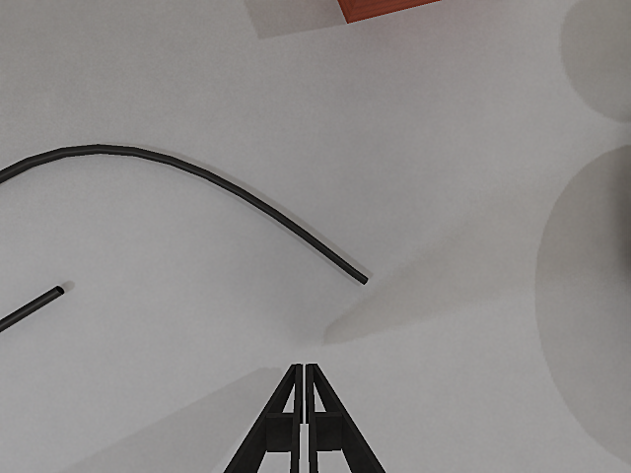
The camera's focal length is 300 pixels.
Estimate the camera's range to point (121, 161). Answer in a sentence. From the viewpoint of this photo, point (121, 161) is 12 centimeters away.
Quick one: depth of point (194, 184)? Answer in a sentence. From the lens, point (194, 184) is about 13 centimeters away.
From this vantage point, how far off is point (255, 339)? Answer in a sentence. The camera is separated from point (255, 339) by 13 centimeters.
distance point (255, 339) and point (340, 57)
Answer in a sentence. Measured point to point, point (255, 339) and point (340, 57) are 13 centimeters apart.
